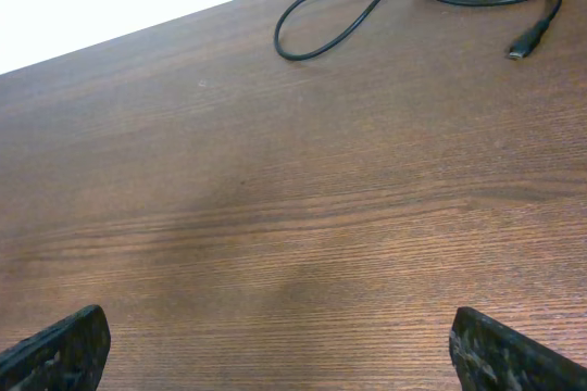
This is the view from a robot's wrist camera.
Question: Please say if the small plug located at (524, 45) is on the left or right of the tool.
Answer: right

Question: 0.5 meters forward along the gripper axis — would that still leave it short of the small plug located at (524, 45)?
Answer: no

